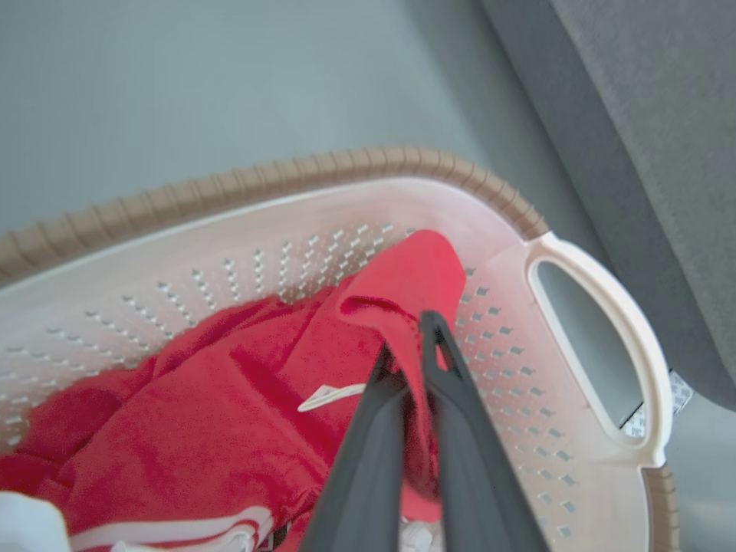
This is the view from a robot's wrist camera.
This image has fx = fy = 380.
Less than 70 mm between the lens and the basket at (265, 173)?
No.
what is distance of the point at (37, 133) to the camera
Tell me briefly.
Close to 270 mm.
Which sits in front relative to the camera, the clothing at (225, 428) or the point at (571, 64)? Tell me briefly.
That would be the clothing at (225, 428).
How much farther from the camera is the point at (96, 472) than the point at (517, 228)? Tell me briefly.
27 mm, approximately.
